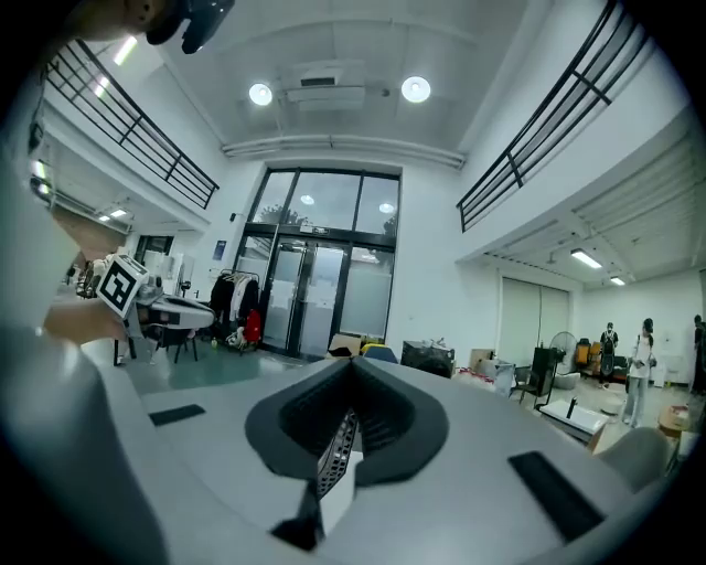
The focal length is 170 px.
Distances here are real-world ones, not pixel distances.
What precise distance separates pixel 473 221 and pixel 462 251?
653 millimetres

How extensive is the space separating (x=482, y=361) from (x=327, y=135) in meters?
5.751

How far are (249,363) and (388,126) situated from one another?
229.84 inches

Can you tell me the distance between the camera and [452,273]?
296.7cm

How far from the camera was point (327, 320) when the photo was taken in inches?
124.61

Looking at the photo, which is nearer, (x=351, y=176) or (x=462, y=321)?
(x=462, y=321)

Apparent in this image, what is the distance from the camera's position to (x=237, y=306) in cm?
260.8

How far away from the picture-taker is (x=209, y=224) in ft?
10.899

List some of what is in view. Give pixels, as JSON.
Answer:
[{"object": "holder", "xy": [334, 465]}]

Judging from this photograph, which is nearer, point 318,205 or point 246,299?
point 246,299

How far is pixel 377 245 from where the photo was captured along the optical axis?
338.5 cm

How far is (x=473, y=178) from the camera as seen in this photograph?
107.53 inches

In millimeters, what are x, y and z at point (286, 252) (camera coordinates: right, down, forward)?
(-1439, -535, 3437)

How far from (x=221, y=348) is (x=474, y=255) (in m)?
4.983

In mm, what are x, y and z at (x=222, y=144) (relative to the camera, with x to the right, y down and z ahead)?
(-3643, -3707, 3174)

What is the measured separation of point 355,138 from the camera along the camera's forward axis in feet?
10.036

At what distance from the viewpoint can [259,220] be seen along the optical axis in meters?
3.644
